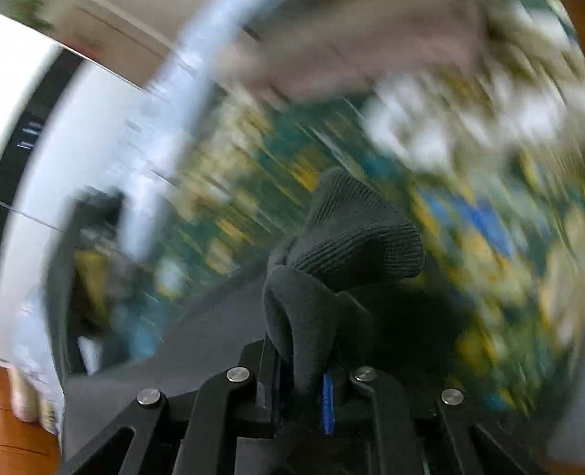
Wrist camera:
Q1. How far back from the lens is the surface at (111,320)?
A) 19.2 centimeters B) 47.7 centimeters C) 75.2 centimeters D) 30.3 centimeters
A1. B) 47.7 centimeters

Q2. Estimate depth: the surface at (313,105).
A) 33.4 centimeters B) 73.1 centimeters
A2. A) 33.4 centimeters

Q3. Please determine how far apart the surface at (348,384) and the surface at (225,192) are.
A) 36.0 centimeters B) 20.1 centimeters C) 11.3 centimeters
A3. A) 36.0 centimeters

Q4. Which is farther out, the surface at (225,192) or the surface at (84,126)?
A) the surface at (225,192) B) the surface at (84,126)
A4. B) the surface at (84,126)

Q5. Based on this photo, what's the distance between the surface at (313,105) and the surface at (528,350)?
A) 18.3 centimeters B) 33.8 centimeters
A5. B) 33.8 centimeters

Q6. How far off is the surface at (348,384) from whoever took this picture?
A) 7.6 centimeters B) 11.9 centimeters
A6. A) 7.6 centimeters

